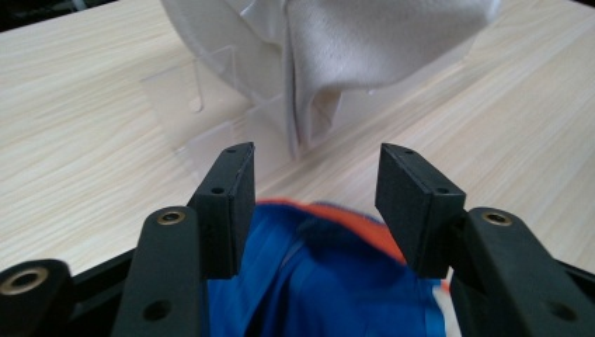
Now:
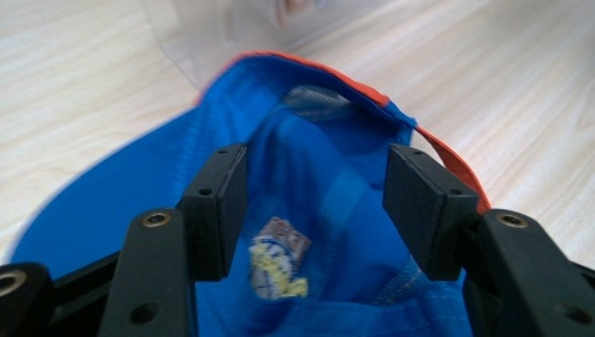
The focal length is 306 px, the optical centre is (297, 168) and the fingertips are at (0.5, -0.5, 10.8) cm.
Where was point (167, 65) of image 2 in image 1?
[180, 172]
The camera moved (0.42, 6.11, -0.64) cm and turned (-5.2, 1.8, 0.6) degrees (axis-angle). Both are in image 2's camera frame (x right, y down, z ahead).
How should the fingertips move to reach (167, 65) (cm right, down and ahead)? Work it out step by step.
Match in image 1: (180, 172)
Lens distortion: small
Corrected for the turn = (180, 172) rotated by (5.2, -1.8, -0.6) degrees = (168, 145)
Disparity in y = 145 − 65 = 80 px
Pixels from centre = 145 − 168 = -23 px
Depth = (focal length × move down − pixels from centre × move ahead) ÷ disparity = (306 × 6.11 − (-23) × (-0.64)) ÷ 80 = (1869.66 − 14.72) ÷ 80 = 1854.94 ÷ 80 = 23.2 cm
Right of the camera = (x − centre x) × depth ÷ focal length = (167 − 297) × 23.2 ÷ 306 = -9.9 cm
Down from the camera = (y − centre y) × depth ÷ focal length = (65 − 168) × 23.2 ÷ 306 = -7.8 cm
From the fingertips = (right, down, depth) − fingertips = (-9.9, -7.8, 23.2) − (0.5, -0.5, 10.8) = (-10.4, -7.3, 12.4) cm
Is that point where the fingertips would close? no
